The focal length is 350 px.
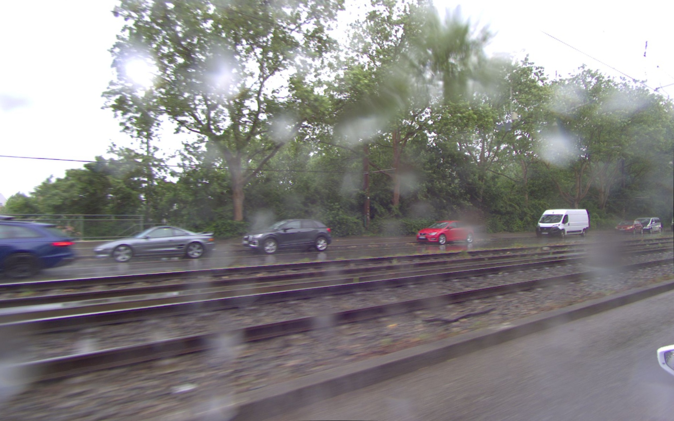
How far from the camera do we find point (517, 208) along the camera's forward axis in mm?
35451

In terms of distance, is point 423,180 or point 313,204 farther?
point 423,180

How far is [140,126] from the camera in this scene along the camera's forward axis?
2078 centimetres

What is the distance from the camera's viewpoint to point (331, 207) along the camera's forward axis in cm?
2464

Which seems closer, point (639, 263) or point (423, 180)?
point (639, 263)

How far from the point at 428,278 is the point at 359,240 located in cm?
1304

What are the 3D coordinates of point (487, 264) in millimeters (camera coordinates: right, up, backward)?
(4120, -1379, -9618)

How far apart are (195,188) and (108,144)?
707 cm

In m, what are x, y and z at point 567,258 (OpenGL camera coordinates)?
(7.18, -1.38, -10.92)

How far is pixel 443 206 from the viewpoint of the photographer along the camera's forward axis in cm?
3076

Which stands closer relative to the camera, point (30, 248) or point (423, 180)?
point (30, 248)

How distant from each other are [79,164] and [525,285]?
67.0ft

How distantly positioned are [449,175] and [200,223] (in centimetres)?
2147

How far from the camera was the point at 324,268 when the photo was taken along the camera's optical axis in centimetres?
802

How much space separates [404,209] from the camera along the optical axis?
28.8 metres

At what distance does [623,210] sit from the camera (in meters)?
58.5

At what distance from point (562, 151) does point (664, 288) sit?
32.5 meters

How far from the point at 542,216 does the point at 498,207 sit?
160 inches

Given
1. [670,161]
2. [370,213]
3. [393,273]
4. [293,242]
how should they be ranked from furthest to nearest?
[670,161]
[370,213]
[293,242]
[393,273]

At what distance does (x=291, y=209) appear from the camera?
2267 cm

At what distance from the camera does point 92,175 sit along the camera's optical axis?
18.1 meters

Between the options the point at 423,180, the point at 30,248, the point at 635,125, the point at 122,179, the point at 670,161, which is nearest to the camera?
the point at 30,248

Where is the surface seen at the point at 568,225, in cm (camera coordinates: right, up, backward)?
(2008, -105, -3027)
